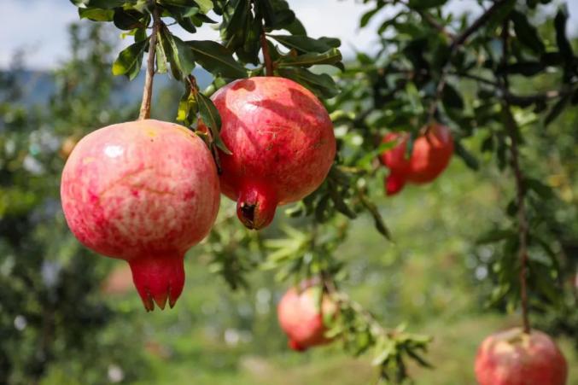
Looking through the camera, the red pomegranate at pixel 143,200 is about 548 mm away.
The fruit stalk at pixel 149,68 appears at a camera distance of 589 mm.
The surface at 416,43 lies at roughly 992 mm from the camera.
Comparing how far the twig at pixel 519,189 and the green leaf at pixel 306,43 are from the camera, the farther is the twig.
